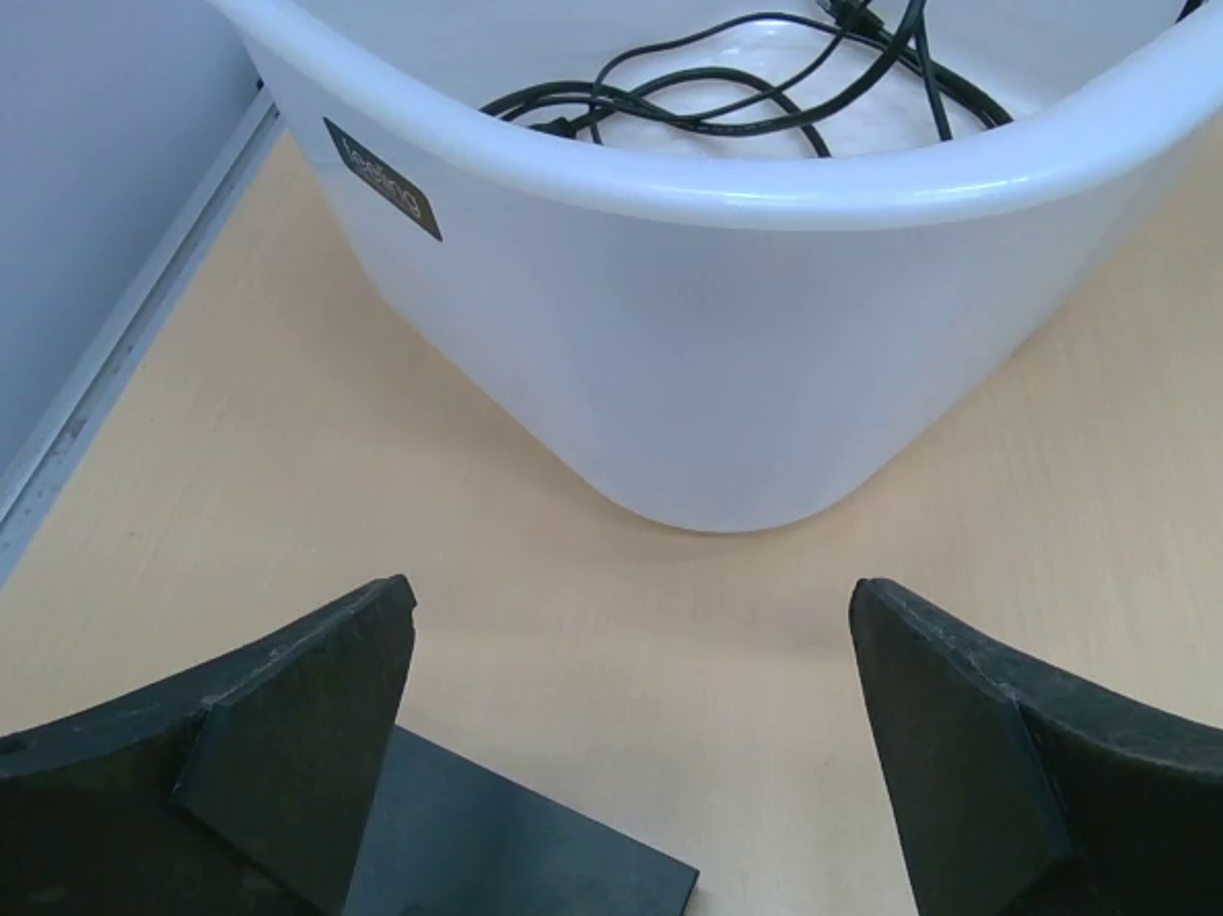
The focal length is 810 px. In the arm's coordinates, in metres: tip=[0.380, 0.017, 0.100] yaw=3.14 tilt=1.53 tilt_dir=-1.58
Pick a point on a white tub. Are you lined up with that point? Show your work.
White tub: at (725, 334)
Spot straight below the gripper: (648, 750)
Gap right in the picture ≈ 0.018 m
Gap up in the picture ≈ 0.042 m
Picture right, in the arm's axes = (cos(yaw), sin(yaw)) = (cos(3.14), sin(3.14)) = (-1.000, 0.002)
Picture up, in the arm's axes = (-sin(yaw), cos(yaw)) = (-0.002, -1.000)
Move = gap right * picture right + gap up * picture up = 0.018 * (-1.000, 0.002) + 0.042 * (-0.002, -1.000) = (-0.018, -0.042) m
New position = tip + move = (0.380, 0.017) + (-0.018, -0.042) = (0.362, -0.025) m
Length of the move = sqrt((-0.018)^2 + (-0.042)^2) = 0.046 m
Lined up (within 0.02 m)? 0.046 >= 0.02, so no
